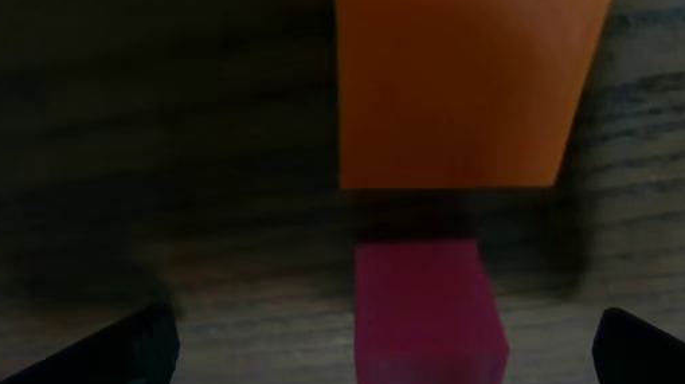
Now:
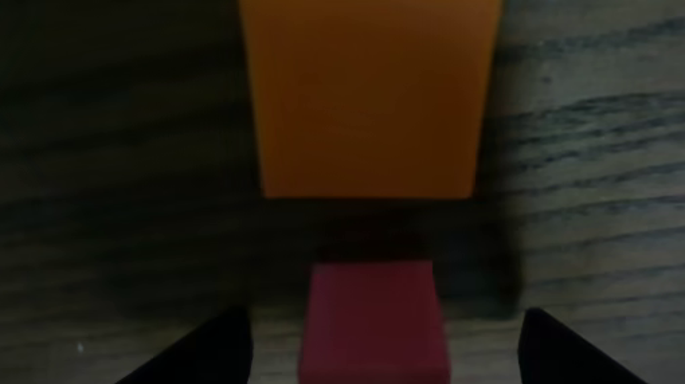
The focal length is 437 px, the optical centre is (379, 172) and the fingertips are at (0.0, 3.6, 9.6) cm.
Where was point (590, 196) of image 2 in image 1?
[640, 176]
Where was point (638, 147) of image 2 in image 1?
out of view
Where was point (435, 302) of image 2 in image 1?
[487, 282]
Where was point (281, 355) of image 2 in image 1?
[318, 332]
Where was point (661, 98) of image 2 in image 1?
out of view
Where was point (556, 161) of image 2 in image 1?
[611, 141]
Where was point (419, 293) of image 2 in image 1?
[469, 273]
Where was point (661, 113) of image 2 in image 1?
out of view
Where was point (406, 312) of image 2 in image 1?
[459, 294]
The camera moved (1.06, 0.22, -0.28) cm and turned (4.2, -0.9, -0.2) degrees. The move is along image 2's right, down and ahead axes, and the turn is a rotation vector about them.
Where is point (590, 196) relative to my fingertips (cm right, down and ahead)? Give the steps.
Same point in image 1: (640, 176)
Lens distortion: small
Without the rotation = (640, 176) rotated by (-4.2, 0.9, 0.2) degrees = (650, 209)
Shift in x = 650 - 590 = 60 px
Pixels from centre = 650 - 379 = 271 px
Depth = (focal length * move right - pixels from centre * move ahead) / shift = (437 * 1.06 - 271 * (-0.28)) / 60 = (463.22 - (-75.88)) / 60 = 539.1 / 60 = 9.0 cm
Right of the camera = (x - centre x) * depth / focal length = (590 - 379) * 9.0 / 437 = 4.3 cm
Down from the camera = (y - centre y) * depth / focal length = (196 - 172) * 9.0 / 437 = 0.5 cm
From the fingertips = (right, down, depth) - fingertips = (4.3, 0.5, 9.0) - (0.0, 3.6, 9.6) = (4.3, -3.1, -0.6) cm
Would the fingertips close on that exact spot? no
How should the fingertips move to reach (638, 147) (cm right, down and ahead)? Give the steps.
Same point in image 1: out of view, so can't triangulate
Estimated depth: about 8.1 cm
Right of the camera = (x - centre x) * depth / focal length = (638 - 379) * 8.1 / 437 = 4.8 cm
Down from the camera = (y - centre y) * depth / focal length = (147 - 172) * 8.1 / 437 = -0.5 cm
From the fingertips = (right, down, depth) - fingertips = (4.8, -0.5, 8.1) - (0.0, 3.6, 9.6) = (4.8, -4.1, -1.5) cm
Would the fingertips close on that exact spot? no
